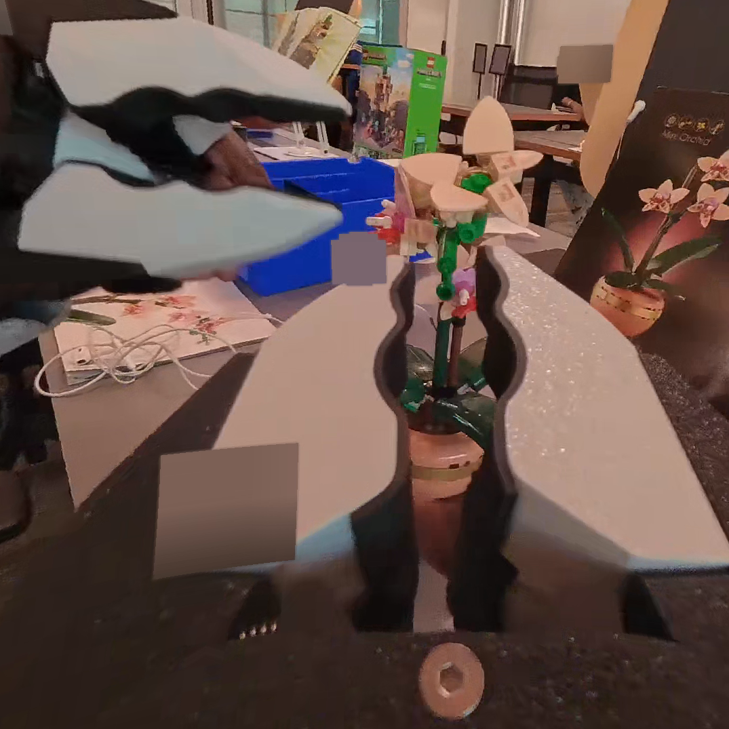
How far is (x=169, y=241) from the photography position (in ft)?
0.53

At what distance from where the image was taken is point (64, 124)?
0.603ft

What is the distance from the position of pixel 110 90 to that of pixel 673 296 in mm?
358

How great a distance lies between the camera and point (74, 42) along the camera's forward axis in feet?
0.55

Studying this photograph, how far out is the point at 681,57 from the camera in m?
0.44

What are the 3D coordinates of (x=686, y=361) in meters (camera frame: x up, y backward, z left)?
(0.003, -0.348, -0.223)

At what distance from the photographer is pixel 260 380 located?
92 millimetres

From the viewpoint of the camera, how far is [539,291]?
104 mm

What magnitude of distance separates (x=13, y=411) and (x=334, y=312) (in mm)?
1394

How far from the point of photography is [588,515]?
0.217 ft

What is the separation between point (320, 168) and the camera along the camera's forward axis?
32.31 inches

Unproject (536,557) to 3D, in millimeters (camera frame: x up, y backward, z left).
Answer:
(-24, -71, -23)

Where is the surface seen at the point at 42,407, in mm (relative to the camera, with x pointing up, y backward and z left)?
(-77, -1337, 677)

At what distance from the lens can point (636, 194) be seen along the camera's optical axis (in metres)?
0.40
